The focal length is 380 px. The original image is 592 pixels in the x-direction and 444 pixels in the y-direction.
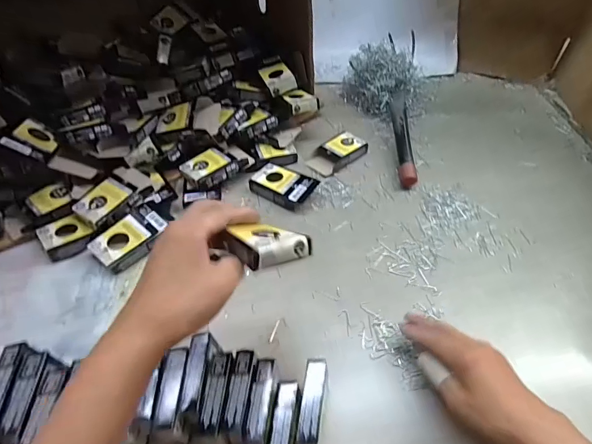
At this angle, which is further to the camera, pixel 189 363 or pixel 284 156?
pixel 284 156

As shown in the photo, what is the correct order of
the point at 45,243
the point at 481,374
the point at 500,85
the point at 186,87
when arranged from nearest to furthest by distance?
the point at 481,374 → the point at 45,243 → the point at 186,87 → the point at 500,85

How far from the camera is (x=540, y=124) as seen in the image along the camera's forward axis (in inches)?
26.90

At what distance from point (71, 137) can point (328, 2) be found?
601mm

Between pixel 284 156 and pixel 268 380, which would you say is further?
pixel 284 156

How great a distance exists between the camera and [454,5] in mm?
790

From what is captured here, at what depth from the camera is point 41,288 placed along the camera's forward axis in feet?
1.668

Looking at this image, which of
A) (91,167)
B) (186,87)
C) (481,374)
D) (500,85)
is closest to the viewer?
(481,374)

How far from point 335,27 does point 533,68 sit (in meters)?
0.466

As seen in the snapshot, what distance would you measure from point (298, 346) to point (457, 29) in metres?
0.768

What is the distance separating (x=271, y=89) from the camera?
2.087 ft

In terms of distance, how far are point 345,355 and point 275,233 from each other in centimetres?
18.6

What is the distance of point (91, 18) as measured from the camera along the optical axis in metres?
0.854

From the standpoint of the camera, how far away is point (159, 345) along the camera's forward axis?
0.838ft

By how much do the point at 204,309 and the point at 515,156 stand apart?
2.019ft

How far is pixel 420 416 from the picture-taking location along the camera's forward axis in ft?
1.218

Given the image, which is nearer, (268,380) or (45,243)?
(268,380)

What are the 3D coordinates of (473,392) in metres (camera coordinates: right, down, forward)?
(0.157, 0.152, 0.324)

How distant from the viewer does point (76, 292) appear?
0.502 metres

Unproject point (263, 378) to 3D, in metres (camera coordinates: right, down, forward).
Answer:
(-0.029, 0.143, 0.356)

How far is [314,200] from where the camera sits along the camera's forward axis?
582mm

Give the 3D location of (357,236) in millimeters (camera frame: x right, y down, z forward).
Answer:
(88, 20, 532)

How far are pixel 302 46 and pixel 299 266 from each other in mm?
384
